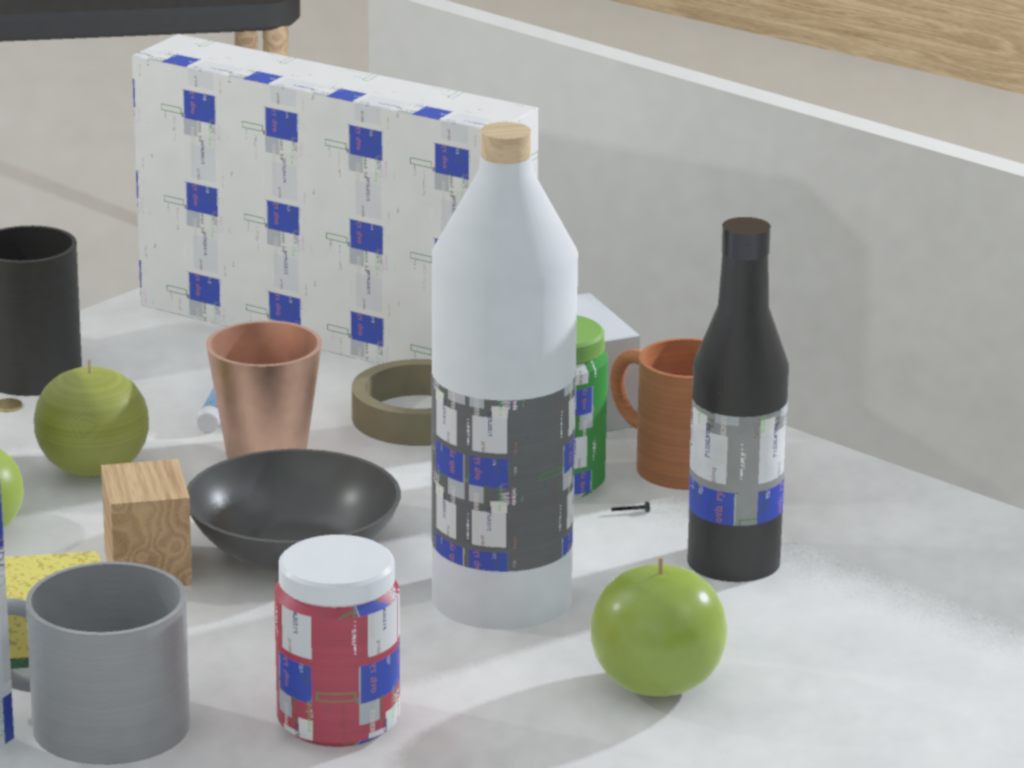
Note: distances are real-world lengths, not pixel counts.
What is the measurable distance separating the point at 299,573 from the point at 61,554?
22.8 centimetres

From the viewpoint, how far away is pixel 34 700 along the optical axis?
2.072 meters

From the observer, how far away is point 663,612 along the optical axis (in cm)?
209.9

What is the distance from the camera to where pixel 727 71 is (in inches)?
201.16

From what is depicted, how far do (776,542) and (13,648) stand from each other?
48.7cm

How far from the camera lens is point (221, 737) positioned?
2.090 meters

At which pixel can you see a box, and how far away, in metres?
(300,191), 2.569 metres

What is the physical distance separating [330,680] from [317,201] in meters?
0.591

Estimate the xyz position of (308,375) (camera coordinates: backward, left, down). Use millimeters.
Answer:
(-2402, 136, -6)

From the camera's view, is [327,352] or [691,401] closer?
[691,401]

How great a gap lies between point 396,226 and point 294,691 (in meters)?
0.551

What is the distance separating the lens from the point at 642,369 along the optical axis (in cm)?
239.0

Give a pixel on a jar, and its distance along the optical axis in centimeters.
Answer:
(337, 641), 204.6 centimeters

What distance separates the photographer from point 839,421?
8.675 feet

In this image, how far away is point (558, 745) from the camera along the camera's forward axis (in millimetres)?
2085

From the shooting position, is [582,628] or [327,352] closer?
[582,628]

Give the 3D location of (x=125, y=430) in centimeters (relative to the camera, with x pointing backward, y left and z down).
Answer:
(-238.0, 25.6, 3.1)

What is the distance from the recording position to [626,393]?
8.132 feet

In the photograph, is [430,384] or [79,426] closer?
[79,426]
